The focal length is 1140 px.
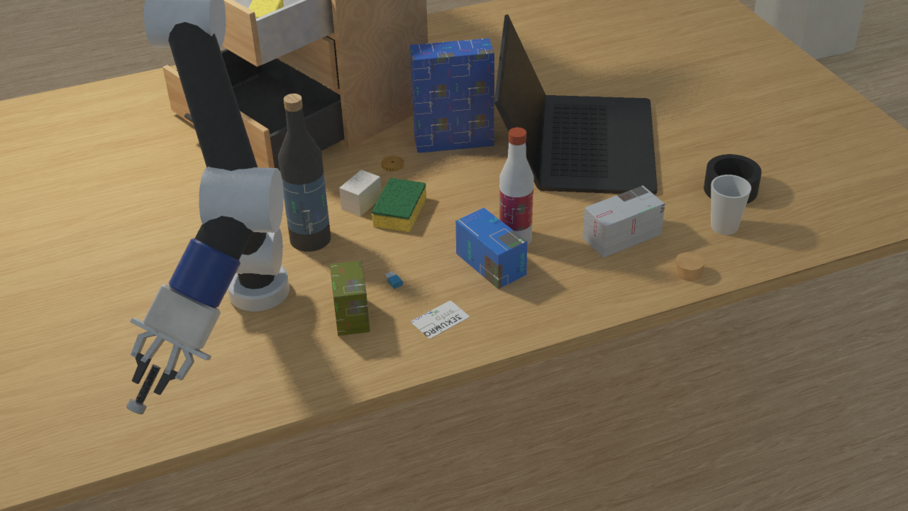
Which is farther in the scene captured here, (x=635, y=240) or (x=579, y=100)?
(x=579, y=100)

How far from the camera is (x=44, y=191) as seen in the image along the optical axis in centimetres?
223.0

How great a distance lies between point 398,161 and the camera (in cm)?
227.4

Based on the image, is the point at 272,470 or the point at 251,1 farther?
the point at 272,470

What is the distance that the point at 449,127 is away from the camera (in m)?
2.28

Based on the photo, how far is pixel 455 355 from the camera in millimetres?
1855

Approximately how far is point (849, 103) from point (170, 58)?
2.62m

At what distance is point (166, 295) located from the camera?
55.32 inches

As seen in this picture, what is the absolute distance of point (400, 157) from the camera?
7.499 ft

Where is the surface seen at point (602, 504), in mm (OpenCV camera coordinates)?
(337, 566, 2581)

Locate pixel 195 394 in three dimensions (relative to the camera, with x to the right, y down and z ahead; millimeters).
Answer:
(-409, 220, 1798)

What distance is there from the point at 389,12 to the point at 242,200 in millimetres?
945

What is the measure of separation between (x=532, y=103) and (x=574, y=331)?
1.989 feet

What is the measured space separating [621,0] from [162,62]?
6.635ft

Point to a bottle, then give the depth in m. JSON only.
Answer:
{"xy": [303, 182], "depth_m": 1.974}

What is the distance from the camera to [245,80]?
8.256 feet

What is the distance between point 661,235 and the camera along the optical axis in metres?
2.09

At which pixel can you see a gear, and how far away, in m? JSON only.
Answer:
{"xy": [392, 163], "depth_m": 2.269}

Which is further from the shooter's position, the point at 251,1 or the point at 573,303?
the point at 251,1
